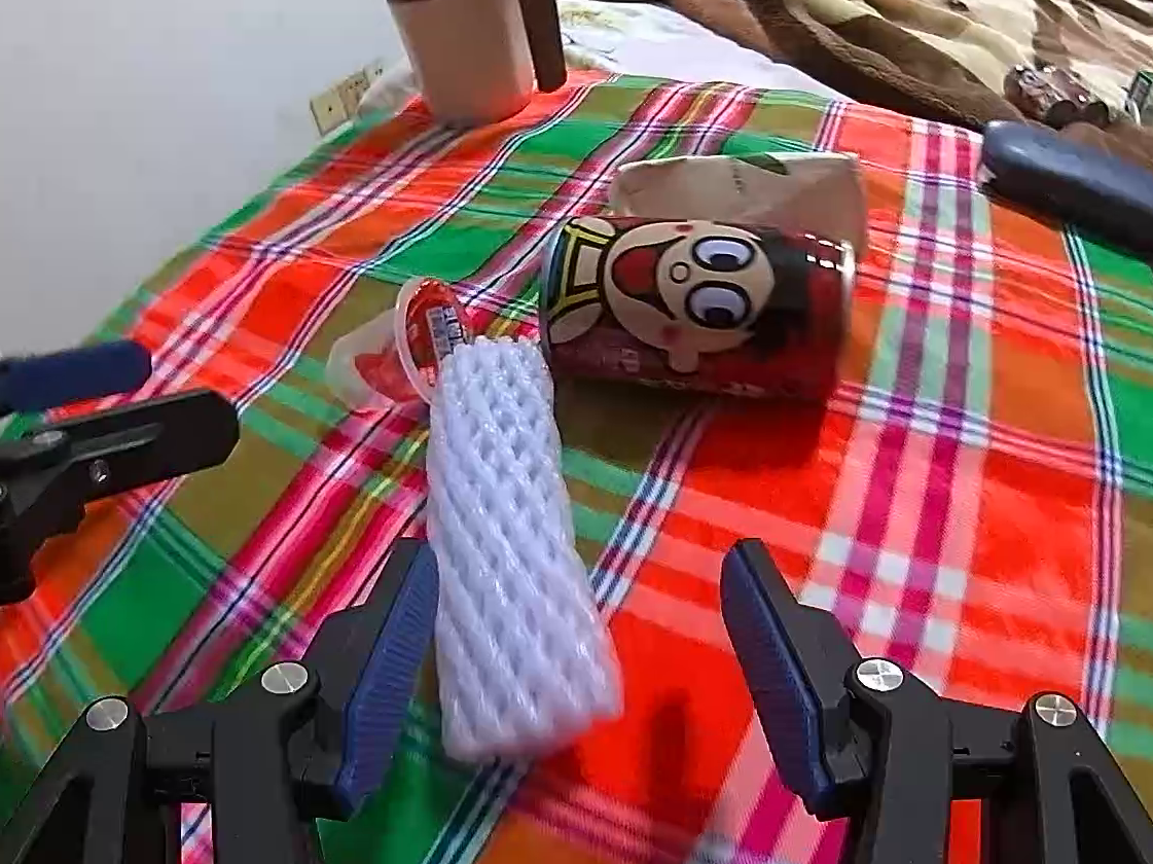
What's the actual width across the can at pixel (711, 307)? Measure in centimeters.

4.7 cm.

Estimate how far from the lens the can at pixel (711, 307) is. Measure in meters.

0.160 m.

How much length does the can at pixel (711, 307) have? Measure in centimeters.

8.4 cm.

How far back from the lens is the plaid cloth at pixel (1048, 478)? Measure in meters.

0.148 m.

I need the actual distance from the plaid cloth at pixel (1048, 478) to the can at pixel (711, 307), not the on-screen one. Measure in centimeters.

11.6 cm.

